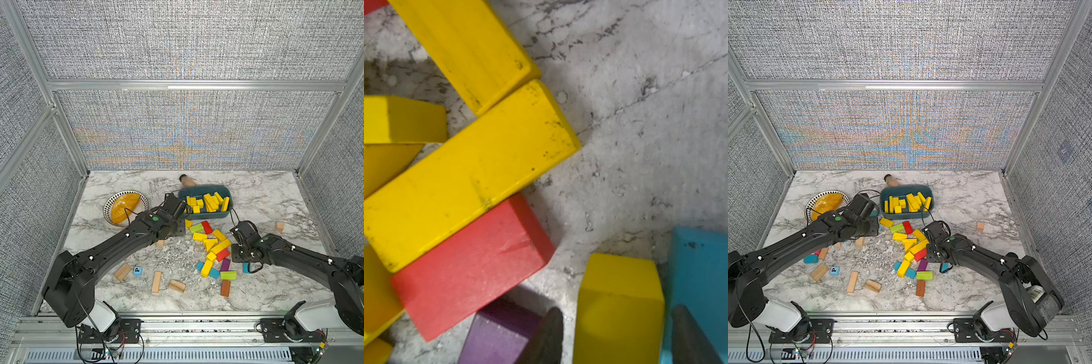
Along the camera's viewing axis, the yellow block at (618, 283) is 9.6 centimetres out.
As far as I can tell, the spot at (637, 1) is 10.6 centimetres from the camera.
The camera sees the spot at (508, 2) at a depth of 12.2 centimetres.
Measured in 3D, the distance from the yellow block at (618, 283) to the spot at (710, 173) is 5.8 centimetres.
Of the spot at (424, 94) and the spot at (412, 129), the lower depth value goes to the spot at (412, 129).
The z-distance from the camera to the spot at (710, 173) is 10.5 centimetres.
